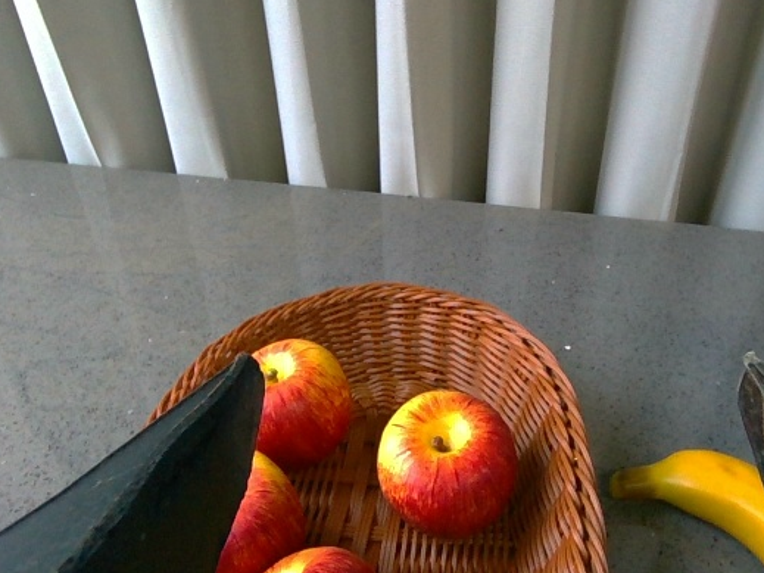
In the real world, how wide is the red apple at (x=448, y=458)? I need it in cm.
6.9 centimetres.
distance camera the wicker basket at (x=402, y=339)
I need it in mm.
419 millimetres.
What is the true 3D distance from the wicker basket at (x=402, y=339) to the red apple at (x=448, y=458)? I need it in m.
0.145 metres.
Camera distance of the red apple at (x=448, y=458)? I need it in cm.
28.2 centimetres.
